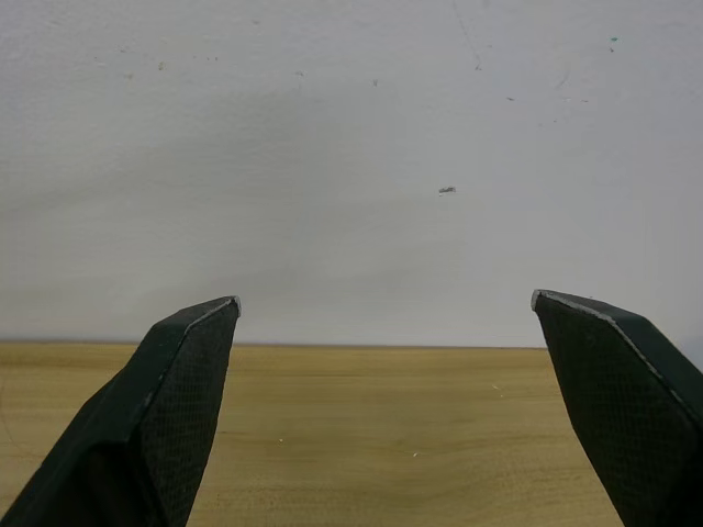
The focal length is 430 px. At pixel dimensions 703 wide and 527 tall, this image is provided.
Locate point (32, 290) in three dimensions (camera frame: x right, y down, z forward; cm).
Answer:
(-12.7, 1.0, 16.7)

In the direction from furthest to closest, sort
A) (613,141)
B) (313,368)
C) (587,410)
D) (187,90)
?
(313,368) → (613,141) → (187,90) → (587,410)

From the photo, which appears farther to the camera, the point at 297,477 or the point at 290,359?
the point at 290,359

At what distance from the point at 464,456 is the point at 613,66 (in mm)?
161

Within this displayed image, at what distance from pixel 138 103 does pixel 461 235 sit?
126mm

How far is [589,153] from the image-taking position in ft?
0.52

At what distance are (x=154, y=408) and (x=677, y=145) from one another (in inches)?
7.63

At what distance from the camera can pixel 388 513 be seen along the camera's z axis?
16.4 centimetres

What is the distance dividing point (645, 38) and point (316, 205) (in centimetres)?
12.0

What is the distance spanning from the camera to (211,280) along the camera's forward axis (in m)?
0.17

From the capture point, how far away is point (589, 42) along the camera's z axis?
131 millimetres

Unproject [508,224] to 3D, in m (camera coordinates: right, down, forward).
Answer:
(0.064, -0.016, 0.176)

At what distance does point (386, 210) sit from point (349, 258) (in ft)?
0.09

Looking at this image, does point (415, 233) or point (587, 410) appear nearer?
point (587, 410)

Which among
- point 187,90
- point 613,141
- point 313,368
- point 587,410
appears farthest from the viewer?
point 313,368

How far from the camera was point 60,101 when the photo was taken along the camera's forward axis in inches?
4.88

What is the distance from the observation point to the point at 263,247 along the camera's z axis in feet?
0.55

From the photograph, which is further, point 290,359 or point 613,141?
point 290,359

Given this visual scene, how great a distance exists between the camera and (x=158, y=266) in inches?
6.59

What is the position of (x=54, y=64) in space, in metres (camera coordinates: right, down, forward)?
(-0.084, -0.056, 0.118)

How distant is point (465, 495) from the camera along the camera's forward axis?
0.570ft

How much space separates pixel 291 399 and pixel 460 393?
0.271 feet

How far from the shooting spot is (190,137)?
0.14m
